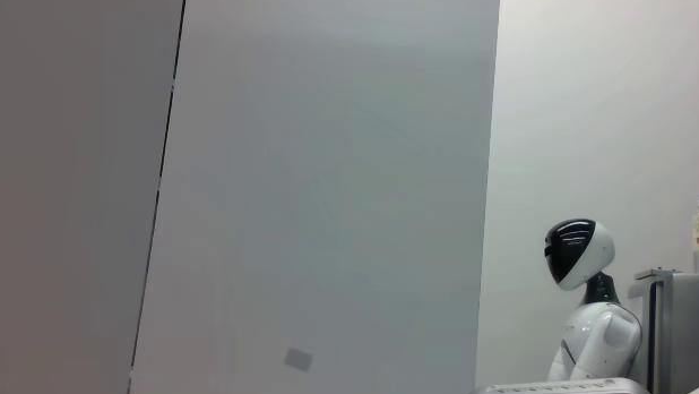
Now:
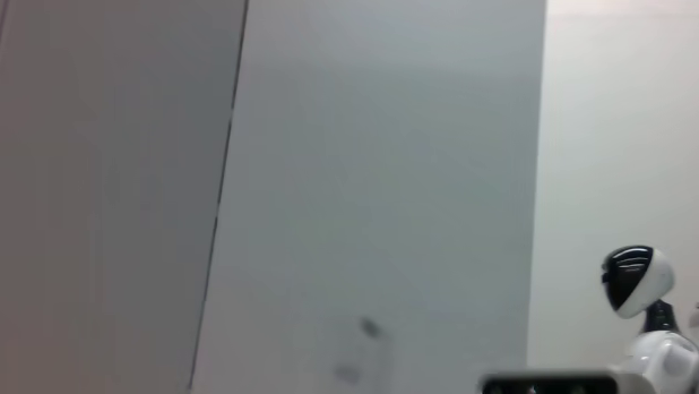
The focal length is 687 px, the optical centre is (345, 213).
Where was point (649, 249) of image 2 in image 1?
[591, 223]
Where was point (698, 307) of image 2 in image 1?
[637, 278]
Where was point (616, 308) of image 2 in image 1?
[558, 281]
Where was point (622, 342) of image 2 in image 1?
[562, 314]
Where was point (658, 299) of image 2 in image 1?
[599, 271]
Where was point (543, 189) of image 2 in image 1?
[489, 162]
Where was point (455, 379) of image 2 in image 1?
[407, 362]
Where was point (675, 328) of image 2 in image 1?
[615, 300]
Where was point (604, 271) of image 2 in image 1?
[547, 244]
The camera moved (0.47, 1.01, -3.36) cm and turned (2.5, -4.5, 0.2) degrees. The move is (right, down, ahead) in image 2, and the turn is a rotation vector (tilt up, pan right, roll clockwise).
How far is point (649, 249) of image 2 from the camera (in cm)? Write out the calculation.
Same point in image 1: (591, 223)
Lens distortion: small
Without the rotation = (591, 223) rotated by (-2.5, 4.5, -0.2) degrees = (654, 253)
Disparity in x = 654 − 649 = 5 px, too small to triangulate
Depth ≈ 201.1 cm
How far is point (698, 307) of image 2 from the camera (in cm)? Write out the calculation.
Same point in image 1: (637, 278)
Lens distortion: small
Without the rotation = (637, 278) rotated by (-2.5, 4.5, -0.2) degrees = (705, 310)
Disparity in x = 705 − 698 = 7 px, too small to triangulate
Depth ≈ 203.5 cm
